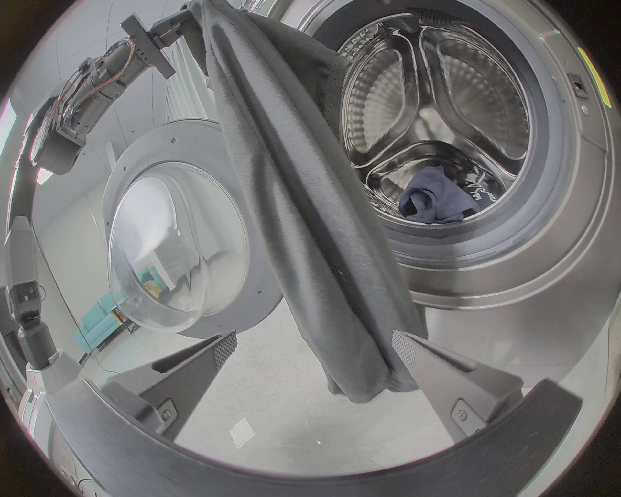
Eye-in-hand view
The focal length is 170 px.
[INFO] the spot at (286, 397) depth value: 37 cm
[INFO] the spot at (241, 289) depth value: 30 cm
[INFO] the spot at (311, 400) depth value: 34 cm
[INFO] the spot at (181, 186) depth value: 24 cm
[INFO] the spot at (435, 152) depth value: 32 cm
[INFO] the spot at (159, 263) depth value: 26 cm
